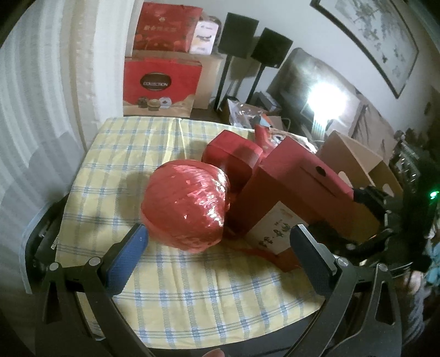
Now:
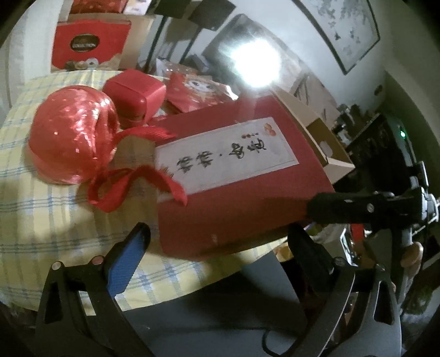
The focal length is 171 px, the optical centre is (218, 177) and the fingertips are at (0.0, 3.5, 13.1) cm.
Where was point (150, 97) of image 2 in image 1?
[254, 165]
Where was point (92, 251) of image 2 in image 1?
[203, 302]
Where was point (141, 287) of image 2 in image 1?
[241, 328]
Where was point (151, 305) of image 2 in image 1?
[242, 340]
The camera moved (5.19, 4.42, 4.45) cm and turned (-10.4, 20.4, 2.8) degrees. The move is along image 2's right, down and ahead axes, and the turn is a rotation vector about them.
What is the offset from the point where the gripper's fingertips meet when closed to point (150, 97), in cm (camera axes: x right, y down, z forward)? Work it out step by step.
In image 1: (254, 165)
Lens distortion: too large to triangulate
Estimated depth ≈ 19.0 cm
Right of the camera ≈ -8.8 cm
Down from the camera ≈ -10.4 cm
Offset = (right, down, depth) − fingertips = (-8.8, -10.4, 19.0) − (0.0, 3.5, 13.1) = (-8.8, -13.9, 5.9) cm
Would closing now pinch that exact spot? no
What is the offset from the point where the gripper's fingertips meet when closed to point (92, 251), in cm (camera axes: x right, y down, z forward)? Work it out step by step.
In image 1: (203, 302)
Lens distortion: too large to triangulate
Estimated depth ≈ 11.9 cm
Right of the camera ≈ -12.1 cm
Down from the camera ≈ 7.1 cm
Offset = (right, down, depth) − fingertips = (-12.1, 7.1, 11.9) − (0.0, 3.5, 13.1) = (-12.1, 3.6, -1.2) cm
Would closing now pinch that exact spot? no
